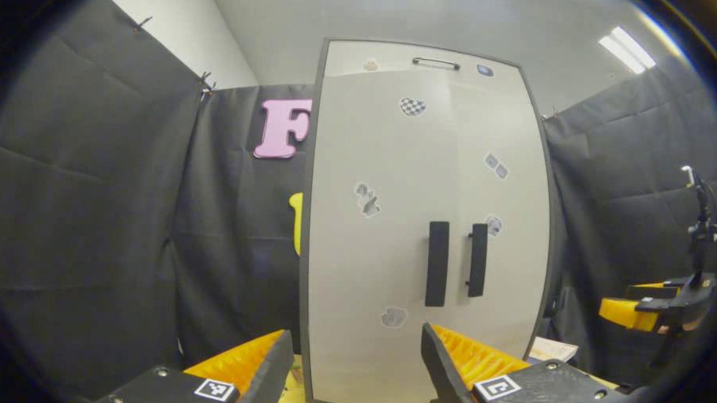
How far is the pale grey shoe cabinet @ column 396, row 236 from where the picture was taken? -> 0.447 metres
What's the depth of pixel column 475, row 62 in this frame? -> 0.534 metres
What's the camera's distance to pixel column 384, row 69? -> 0.514 metres
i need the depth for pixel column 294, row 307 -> 0.901 metres
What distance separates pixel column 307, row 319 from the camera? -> 0.422 metres
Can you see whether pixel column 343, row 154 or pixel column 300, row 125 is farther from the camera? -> Pixel column 300, row 125
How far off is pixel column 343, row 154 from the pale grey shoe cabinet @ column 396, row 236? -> 0.200 metres
